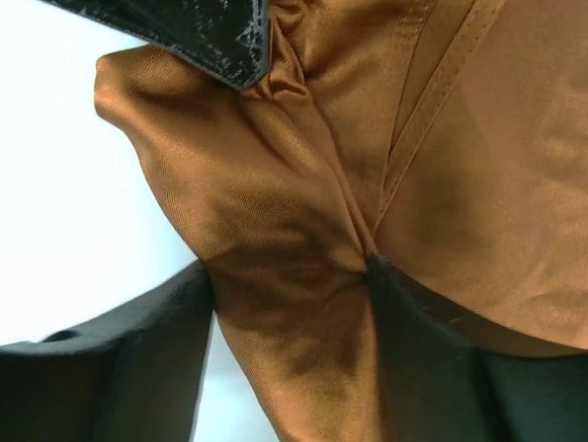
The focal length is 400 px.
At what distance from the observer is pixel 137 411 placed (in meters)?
0.079

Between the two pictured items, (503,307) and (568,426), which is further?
(503,307)

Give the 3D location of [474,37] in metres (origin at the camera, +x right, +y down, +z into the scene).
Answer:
(0.063, -0.064, 0.138)

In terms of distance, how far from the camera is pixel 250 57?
0.372ft

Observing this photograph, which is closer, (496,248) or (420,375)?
(420,375)

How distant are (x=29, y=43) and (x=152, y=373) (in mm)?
132

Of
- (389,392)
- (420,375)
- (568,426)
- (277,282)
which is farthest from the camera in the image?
(277,282)

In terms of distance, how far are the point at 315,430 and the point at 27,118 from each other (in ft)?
0.517

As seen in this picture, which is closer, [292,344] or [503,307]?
[292,344]

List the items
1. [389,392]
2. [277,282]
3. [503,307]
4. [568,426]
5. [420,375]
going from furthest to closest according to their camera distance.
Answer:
[503,307]
[277,282]
[389,392]
[420,375]
[568,426]

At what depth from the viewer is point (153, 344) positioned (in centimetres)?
8.7

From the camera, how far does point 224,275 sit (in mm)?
138

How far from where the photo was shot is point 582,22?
0.143 m

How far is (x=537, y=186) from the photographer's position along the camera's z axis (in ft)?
0.511

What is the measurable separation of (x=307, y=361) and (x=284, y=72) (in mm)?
100

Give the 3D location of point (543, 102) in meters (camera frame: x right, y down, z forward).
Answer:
(0.094, -0.044, 0.150)

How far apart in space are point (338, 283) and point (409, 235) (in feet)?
0.115

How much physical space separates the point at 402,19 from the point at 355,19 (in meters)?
0.017

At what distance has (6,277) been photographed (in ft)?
0.524

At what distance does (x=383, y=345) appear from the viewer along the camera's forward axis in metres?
0.131

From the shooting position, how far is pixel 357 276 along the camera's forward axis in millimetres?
148

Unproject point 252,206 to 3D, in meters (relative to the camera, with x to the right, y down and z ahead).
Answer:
(-0.014, -0.005, 0.131)
